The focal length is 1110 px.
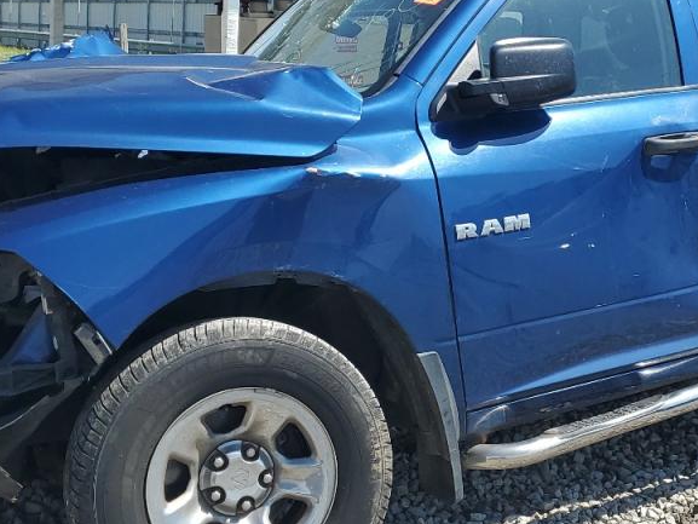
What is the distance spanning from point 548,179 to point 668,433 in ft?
5.85

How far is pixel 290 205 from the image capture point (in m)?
3.18

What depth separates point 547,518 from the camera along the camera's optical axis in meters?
4.01

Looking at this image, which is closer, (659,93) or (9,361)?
(9,361)

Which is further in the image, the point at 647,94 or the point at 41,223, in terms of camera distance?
the point at 647,94

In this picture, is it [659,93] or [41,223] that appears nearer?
[41,223]

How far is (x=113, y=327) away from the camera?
3.02m

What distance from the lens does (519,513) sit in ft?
13.4

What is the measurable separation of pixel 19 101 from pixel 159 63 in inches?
33.3

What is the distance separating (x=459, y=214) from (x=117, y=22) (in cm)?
3699

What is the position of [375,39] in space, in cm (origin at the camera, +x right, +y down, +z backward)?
(10, -77, -388)

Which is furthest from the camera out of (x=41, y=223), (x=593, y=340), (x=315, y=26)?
(x=315, y=26)

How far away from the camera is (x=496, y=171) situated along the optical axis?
135 inches

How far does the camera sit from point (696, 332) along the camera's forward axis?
3894 mm

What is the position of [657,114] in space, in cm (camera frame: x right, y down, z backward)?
(107, -51, -375)

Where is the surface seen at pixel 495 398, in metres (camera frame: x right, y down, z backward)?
(0.47, 0.44, -3.54)

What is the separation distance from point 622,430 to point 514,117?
3.67ft

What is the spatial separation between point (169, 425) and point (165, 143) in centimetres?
77

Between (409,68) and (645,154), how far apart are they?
2.81 feet

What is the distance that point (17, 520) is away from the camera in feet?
13.0

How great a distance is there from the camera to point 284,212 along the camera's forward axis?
10.4ft

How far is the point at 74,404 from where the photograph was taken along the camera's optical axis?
3.29 meters

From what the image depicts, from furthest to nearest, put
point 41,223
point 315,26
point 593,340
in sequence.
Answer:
point 315,26, point 593,340, point 41,223
